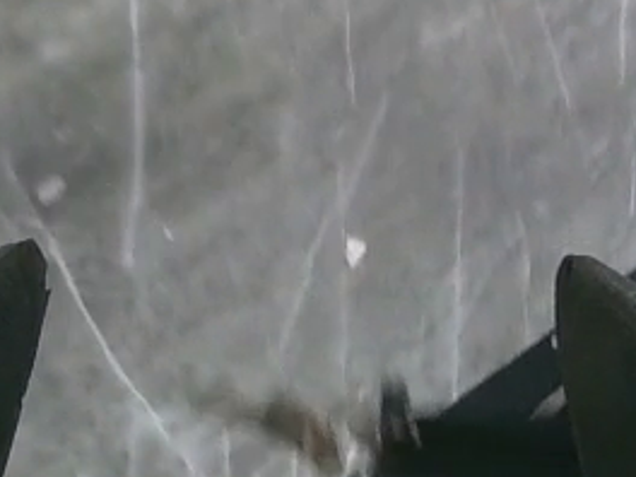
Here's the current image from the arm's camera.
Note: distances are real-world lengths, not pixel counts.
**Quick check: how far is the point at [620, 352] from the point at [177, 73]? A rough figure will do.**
8 inches

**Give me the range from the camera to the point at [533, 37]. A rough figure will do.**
14 inches

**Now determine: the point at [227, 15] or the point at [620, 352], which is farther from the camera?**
the point at [227, 15]

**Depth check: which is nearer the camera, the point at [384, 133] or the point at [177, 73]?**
the point at [177, 73]

